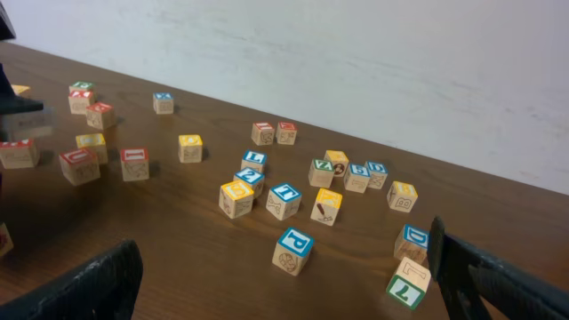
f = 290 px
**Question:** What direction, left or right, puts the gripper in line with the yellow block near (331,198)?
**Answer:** From what I can see, right.

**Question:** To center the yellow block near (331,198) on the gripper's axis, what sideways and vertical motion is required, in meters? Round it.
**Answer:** The alignment correction needed for the yellow block near (331,198) in the tool frame is 0.06 meters right and 0.12 meters down.

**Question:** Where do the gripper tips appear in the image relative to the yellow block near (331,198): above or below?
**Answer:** The gripper tips appear below the yellow block near (331,198) in the image.

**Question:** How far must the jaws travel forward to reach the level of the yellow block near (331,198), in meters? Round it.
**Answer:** 0.24 meters.

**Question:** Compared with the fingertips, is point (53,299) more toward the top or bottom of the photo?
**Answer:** Point (53,299) is nearer the bottom of the photo than the fingertips.

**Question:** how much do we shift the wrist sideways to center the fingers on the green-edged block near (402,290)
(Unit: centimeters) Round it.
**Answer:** Roughly 12 centimeters right for the green-edged block near (402,290).

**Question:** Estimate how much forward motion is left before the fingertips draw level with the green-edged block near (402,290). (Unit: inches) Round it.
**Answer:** Around 5 inches to go.

